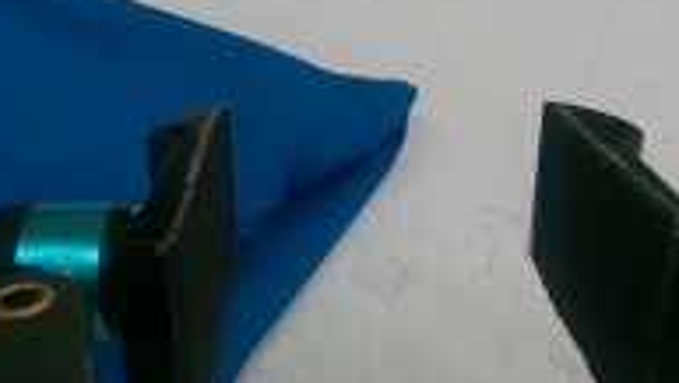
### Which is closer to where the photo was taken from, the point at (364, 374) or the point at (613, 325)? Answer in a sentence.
Of the point at (364, 374) and the point at (613, 325), the one in front from the camera's view is the point at (613, 325).

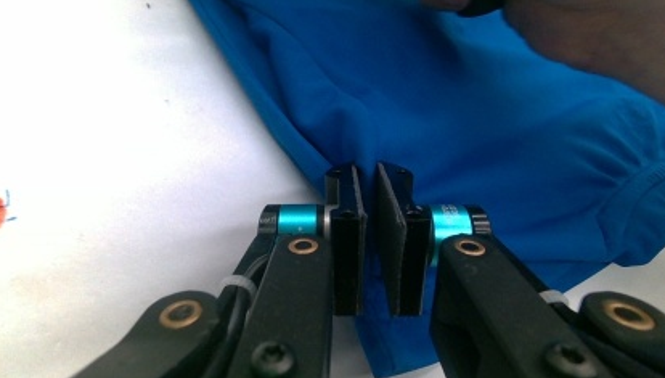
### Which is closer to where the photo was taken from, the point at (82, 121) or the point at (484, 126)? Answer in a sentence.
Of the point at (82, 121) and the point at (484, 126), the one in front from the camera's view is the point at (82, 121).

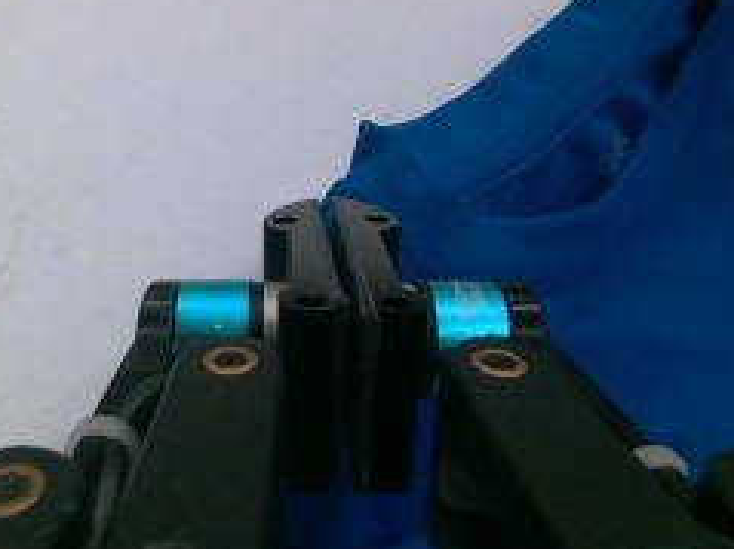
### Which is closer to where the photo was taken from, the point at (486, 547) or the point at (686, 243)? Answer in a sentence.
Of the point at (486, 547) and the point at (686, 243), the one in front from the camera's view is the point at (486, 547).

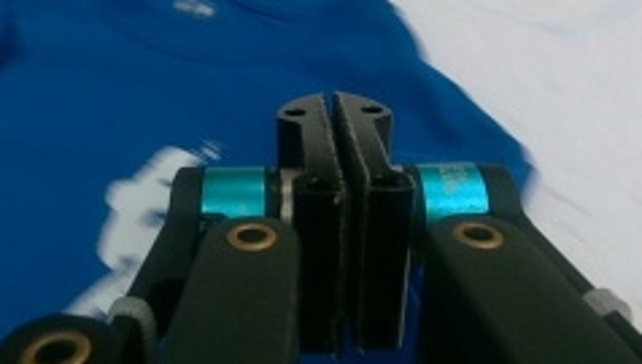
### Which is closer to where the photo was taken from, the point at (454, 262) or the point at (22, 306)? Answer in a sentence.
Of the point at (454, 262) and the point at (22, 306), the one in front from the camera's view is the point at (454, 262).

